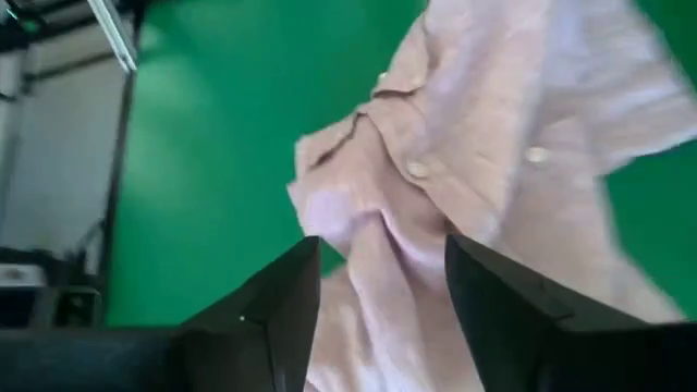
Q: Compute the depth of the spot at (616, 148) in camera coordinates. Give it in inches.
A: roughly 11.6 inches
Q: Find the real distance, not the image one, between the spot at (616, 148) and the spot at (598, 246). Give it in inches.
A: roughly 3.4 inches
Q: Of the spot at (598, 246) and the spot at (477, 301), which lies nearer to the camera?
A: the spot at (477, 301)
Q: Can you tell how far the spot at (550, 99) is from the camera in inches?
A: roughly 12.5 inches
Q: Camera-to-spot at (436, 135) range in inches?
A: roughly 10.2 inches
